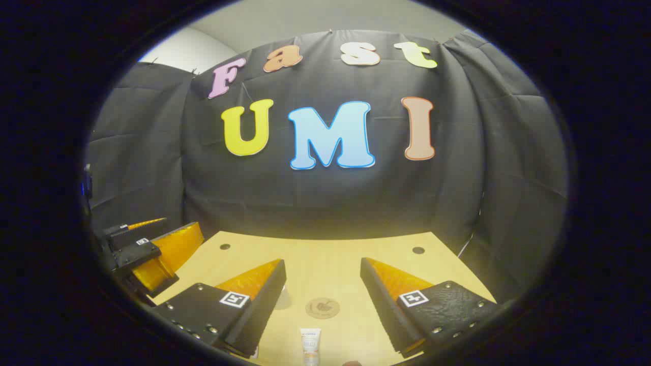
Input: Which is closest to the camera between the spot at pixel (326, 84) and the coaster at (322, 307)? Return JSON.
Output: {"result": "coaster at (322, 307)"}
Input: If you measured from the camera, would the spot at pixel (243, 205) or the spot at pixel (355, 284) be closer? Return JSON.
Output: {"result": "spot at pixel (355, 284)"}
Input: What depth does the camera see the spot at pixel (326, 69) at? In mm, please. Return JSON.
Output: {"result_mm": 553}
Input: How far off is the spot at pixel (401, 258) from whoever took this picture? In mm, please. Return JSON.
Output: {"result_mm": 461}
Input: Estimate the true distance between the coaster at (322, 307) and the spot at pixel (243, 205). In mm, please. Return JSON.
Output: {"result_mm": 632}
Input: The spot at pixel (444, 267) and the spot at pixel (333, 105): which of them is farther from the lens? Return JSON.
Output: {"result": "spot at pixel (333, 105)"}
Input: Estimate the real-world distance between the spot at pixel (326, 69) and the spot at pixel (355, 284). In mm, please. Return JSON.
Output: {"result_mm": 924}
